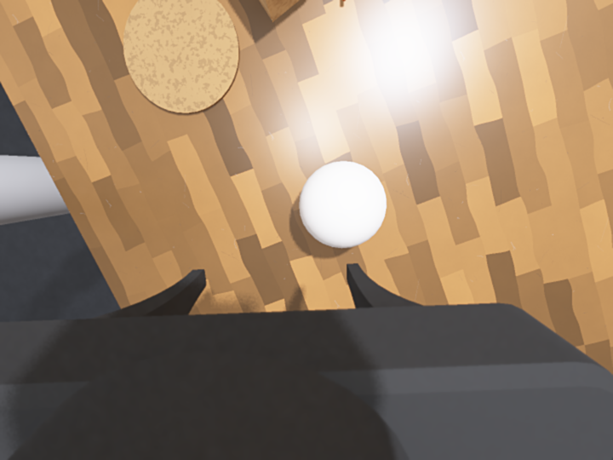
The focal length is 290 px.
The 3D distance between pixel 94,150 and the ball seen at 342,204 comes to 23 cm.
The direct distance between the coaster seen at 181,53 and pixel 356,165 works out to 17 cm.
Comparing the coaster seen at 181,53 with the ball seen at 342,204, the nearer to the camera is the ball.
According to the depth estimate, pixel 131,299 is 29 cm from the camera.
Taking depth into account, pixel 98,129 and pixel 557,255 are 42 cm apart.
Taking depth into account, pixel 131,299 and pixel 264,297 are 13 cm apart.
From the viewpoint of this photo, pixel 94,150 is 26 cm away.
